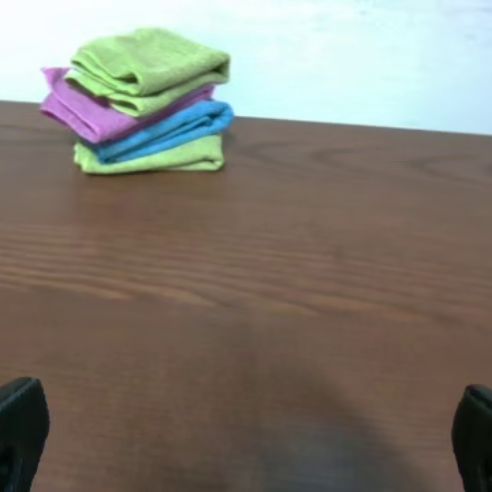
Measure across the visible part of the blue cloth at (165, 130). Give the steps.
Physical size ≈ 15.2 cm
Endpoints: (96, 154), (231, 109)
Size in pixels = sqrt((231 - 96)^2 + (154 - 109)^2) = 142 px
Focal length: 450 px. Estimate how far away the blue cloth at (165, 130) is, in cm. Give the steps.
Depth = focal length * physical size / size in pixels = 450 * 15.2 / 142 = 48.2 cm
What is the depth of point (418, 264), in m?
0.37
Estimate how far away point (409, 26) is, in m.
0.56
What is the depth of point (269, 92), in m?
0.62
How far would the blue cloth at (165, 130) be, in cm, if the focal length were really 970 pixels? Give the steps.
Depth = focal length * physical size / size in pixels = 970 * 15.2 / 142 = 103.8 cm
